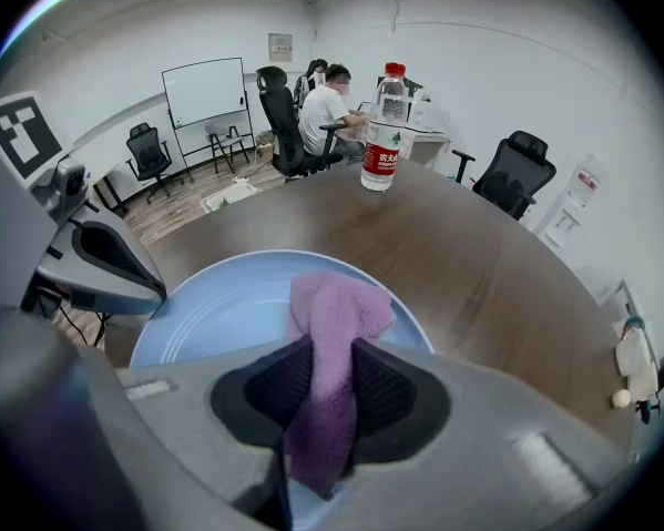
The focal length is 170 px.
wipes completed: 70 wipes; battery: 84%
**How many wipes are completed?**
70 wipes

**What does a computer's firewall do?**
It filters network traffic to block unwanted connections.

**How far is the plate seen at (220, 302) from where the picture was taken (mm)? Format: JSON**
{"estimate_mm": 145}

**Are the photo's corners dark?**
Yes, the wide-angle lens leaves the corners dark.

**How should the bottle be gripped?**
Gently around the middle, kept upright

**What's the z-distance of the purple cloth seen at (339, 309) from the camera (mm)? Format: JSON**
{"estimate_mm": 109}

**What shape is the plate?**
Round

